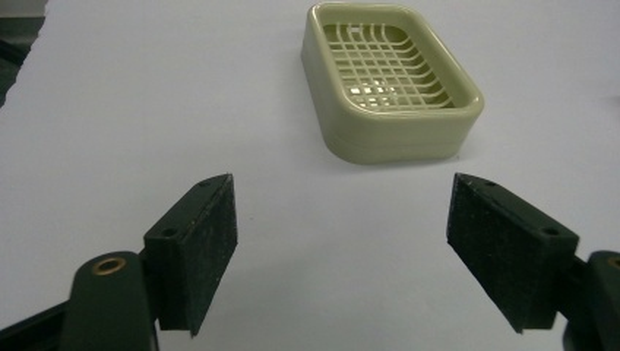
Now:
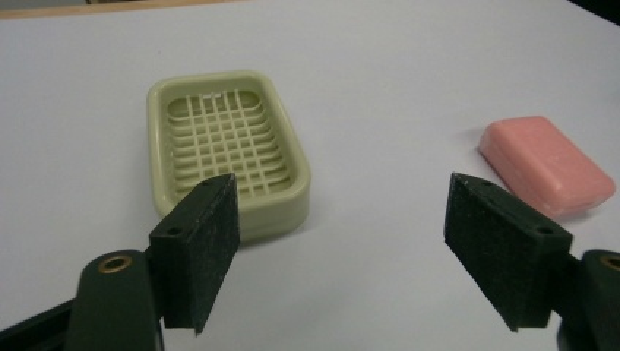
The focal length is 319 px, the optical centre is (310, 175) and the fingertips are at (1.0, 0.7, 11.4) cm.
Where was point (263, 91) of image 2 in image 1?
[415, 25]
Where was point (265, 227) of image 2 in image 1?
[420, 147]
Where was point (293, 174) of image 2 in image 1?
[457, 101]
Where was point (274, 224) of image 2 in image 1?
[432, 145]
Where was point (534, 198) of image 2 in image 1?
out of view
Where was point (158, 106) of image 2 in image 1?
[320, 25]
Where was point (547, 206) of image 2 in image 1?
out of view
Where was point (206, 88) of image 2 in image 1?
[356, 18]
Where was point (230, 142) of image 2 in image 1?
[384, 69]
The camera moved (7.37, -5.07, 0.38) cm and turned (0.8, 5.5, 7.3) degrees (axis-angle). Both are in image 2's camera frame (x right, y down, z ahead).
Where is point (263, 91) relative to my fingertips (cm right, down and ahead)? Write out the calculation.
Same point in image 1: (415, 25)
Lens distortion: small
Corrected for the turn = (415, 25) rotated by (-0.8, -5.5, -7.3) degrees = (363, 24)
Shift in x = 363 - 263 = 100 px
Pixels from centre = 363 - 310 = 53 px
Depth = (focal length × move right - pixels from centre × move ahead) / shift = (319 × 7.37 - 53 × 0.38) / 100 = (2351.03 - 20.14) / 100 = 2330.89 / 100 = 23.3 cm
Right of the camera = (x - centre x) × depth / focal length = (263 - 310) × 23.3 / 319 = -3.4 cm
Down from the camera = (y - centre y) × depth / focal length = (91 - 175) × 23.3 / 319 = -6.1 cm
Offset = (right, down, depth) - fingertips = (-3.4, -6.1, 23.3) - (1.0, 0.7, 11.4) = (-4.4, -6.8, 11.9) cm
Between the fingers? no
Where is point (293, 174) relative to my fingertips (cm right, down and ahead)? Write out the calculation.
Same point in image 1: (457, 101)
Lens distortion: small
Corrected for the turn = (457, 101) rotated by (-0.8, -5.5, -7.3) degrees = (411, 93)
Shift in x = 411 - 293 = 118 px
Pixels from centre = 411 - 310 = 101 px
Depth = (focal length × move right - pixels from centre × move ahead) / shift = (319 × 7.37 - 101 × 0.38) / 118 = (2351.03 - 38.38) / 118 = 2312.65 / 118 = 19.6 cm
Right of the camera = (x - centre x) × depth / focal length = (293 - 310) × 19.6 / 319 = -1.0 cm
Down from the camera = (y - centre y) × depth / focal length = (174 - 175) × 19.6 / 319 = -0.1 cm
Offset = (right, down, depth) - fingertips = (-1.0, -0.1, 19.6) - (1.0, 0.7, 11.4) = (-2.0, -0.8, 8.2) cm
Between the fingers? no
